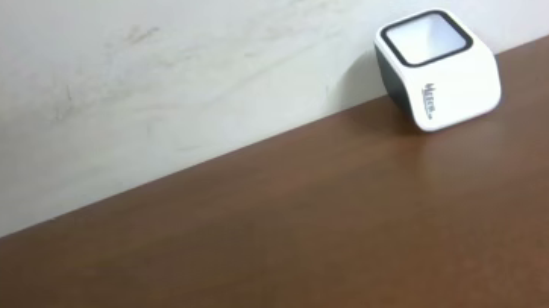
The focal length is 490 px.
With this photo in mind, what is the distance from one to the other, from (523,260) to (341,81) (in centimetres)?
34.9

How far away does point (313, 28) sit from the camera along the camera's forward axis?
0.60 meters

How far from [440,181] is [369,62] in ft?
0.76

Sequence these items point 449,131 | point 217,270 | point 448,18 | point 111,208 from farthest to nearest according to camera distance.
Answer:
point 111,208 > point 448,18 > point 449,131 > point 217,270

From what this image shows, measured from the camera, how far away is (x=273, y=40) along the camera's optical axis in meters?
0.60

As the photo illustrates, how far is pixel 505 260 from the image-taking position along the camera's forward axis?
33.6cm

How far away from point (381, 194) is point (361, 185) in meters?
0.03

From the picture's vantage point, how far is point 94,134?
60.5cm

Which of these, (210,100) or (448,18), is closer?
(448,18)

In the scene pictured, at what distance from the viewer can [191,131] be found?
24.51 inches

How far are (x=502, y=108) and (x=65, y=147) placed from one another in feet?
1.64

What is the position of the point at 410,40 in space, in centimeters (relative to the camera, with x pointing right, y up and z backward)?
(14.2, 11.9, -54.4)

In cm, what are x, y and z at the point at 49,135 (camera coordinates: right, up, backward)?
(-27.8, 2.3, -59.5)

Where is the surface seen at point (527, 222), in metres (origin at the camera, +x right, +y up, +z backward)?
(0.181, -0.050, -0.362)

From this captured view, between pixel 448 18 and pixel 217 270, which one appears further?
pixel 448 18

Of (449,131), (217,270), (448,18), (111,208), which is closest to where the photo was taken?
(217,270)

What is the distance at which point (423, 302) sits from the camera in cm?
32.2

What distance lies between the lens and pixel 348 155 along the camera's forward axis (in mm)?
533

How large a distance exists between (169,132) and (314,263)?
0.30 meters

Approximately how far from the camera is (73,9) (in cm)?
54.8

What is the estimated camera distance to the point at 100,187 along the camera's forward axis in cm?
63.2

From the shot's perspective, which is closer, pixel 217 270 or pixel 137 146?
pixel 217 270

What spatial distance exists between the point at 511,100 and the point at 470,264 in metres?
0.26
